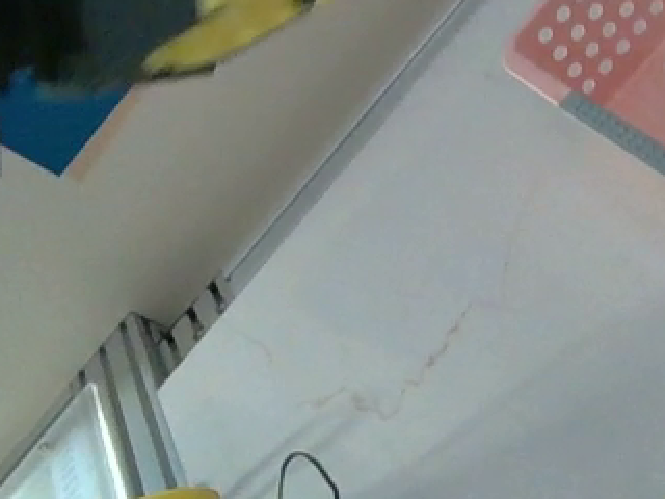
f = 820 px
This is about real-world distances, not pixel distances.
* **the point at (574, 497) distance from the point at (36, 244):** 18.9 inches.
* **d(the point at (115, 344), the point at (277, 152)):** 8.7 inches.
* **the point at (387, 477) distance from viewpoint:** 18.2 inches.
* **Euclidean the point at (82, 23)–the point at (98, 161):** 19.5 inches.
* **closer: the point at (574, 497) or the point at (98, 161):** The point at (574, 497).
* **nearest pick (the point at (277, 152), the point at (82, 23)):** The point at (82, 23).
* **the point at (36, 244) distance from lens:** 26.9 inches.
